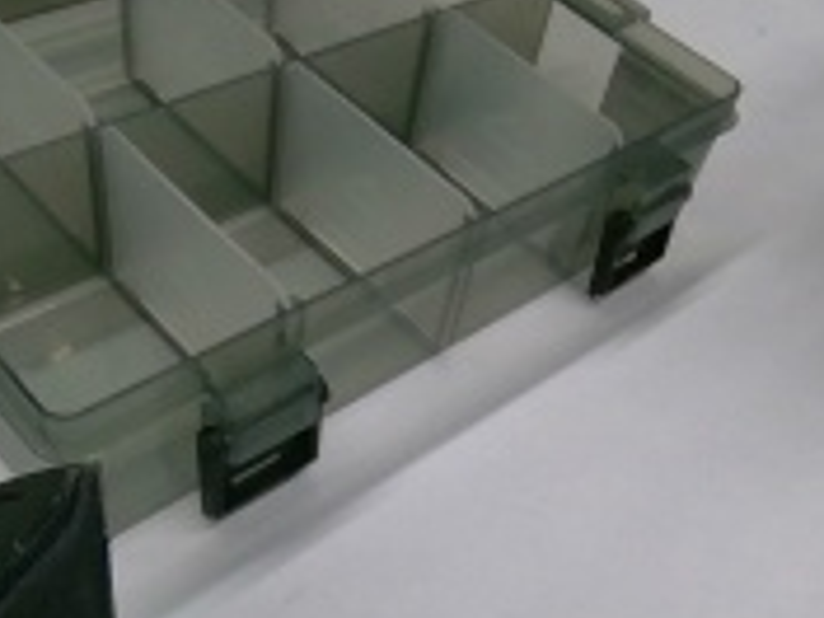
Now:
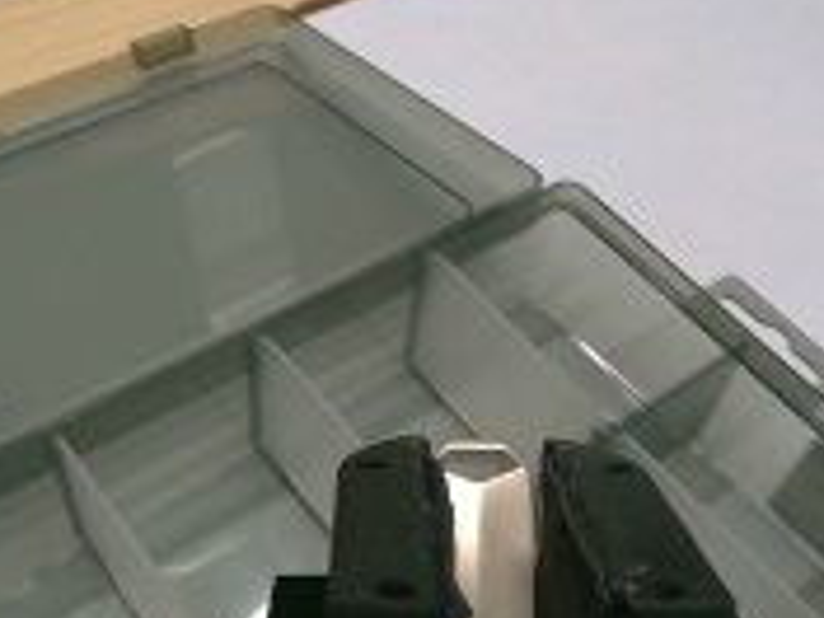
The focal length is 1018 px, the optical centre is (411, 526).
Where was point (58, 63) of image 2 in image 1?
out of view
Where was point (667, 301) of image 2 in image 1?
out of view
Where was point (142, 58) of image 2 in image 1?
out of view
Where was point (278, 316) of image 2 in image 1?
out of view
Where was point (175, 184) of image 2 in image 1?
out of view
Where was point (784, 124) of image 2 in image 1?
out of view
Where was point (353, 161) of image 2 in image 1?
out of view
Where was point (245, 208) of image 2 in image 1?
out of view
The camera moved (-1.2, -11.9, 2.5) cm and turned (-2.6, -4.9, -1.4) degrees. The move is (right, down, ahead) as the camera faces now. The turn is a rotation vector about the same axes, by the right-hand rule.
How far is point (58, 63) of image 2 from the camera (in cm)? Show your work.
In image 1: out of view, so can't triangulate
Depth ≈ 35.9 cm
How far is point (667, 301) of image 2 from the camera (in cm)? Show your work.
In image 1: out of view, so can't triangulate
Depth ≈ 25.0 cm
